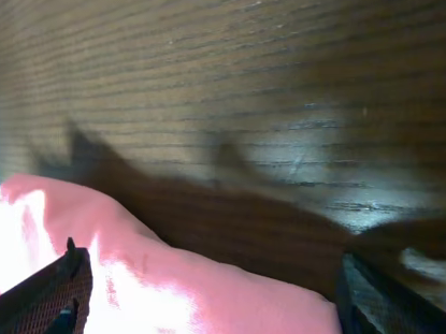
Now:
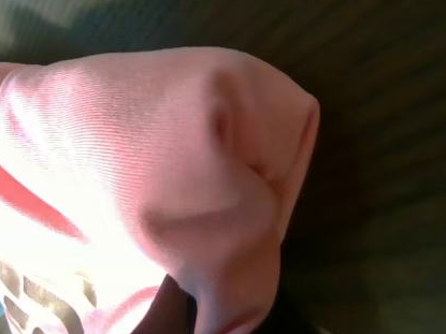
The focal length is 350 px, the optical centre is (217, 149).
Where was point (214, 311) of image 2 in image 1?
out of view
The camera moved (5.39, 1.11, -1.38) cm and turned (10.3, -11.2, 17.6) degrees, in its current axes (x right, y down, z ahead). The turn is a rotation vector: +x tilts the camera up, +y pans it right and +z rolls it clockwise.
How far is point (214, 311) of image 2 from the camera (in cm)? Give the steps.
In image 1: out of view, so can't triangulate
Depth ≈ 6.6 cm
